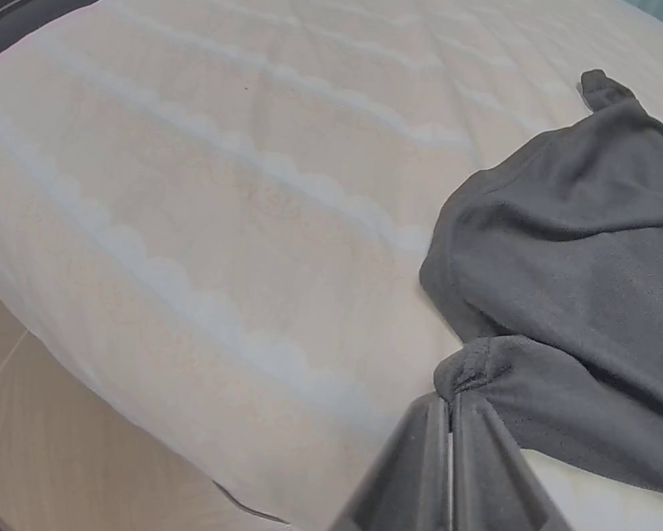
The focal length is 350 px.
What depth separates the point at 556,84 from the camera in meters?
0.243

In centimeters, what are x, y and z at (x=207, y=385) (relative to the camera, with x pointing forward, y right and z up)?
(13.0, -4.7, -4.4)

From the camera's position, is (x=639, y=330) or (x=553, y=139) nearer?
(x=639, y=330)

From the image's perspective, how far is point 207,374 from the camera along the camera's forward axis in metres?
0.132

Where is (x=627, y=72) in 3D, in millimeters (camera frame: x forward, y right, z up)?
(288, 360, 246)

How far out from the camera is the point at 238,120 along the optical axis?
0.198 metres

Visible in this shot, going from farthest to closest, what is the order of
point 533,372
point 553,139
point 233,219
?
point 553,139 → point 233,219 → point 533,372

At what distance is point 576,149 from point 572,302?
118 mm

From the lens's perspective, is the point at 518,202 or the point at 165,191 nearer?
the point at 518,202

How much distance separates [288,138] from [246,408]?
136 mm

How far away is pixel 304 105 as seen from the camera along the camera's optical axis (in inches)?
8.18

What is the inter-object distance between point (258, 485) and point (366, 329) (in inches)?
2.77

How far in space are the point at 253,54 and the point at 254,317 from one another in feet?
0.672

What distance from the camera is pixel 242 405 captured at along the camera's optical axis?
0.414 ft

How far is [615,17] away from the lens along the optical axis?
46.3 cm

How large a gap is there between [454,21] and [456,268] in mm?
310

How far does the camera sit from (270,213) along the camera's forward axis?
16.5 centimetres

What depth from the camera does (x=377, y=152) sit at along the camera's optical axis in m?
0.187

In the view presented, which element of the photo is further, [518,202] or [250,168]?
[250,168]

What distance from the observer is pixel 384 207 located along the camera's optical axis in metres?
0.167

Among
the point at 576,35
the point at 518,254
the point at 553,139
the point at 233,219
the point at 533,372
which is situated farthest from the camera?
the point at 576,35

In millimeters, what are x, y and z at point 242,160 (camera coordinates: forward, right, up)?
(182, -48, 53)

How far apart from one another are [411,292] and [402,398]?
44 mm
